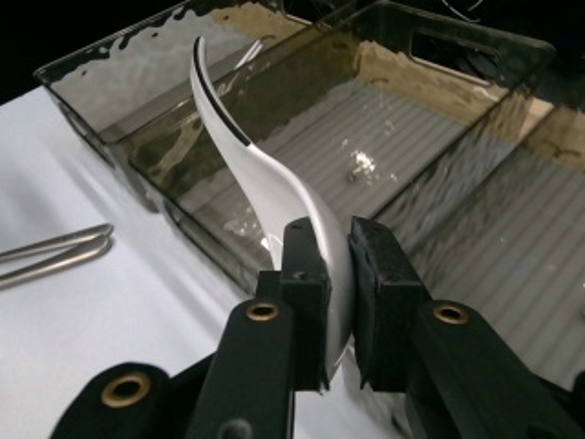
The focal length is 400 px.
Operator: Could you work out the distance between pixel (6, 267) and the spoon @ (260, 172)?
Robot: 299 millimeters
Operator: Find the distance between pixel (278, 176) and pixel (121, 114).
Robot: 371 millimeters
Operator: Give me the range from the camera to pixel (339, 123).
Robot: 363 millimeters
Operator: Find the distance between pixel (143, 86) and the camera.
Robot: 417 millimeters
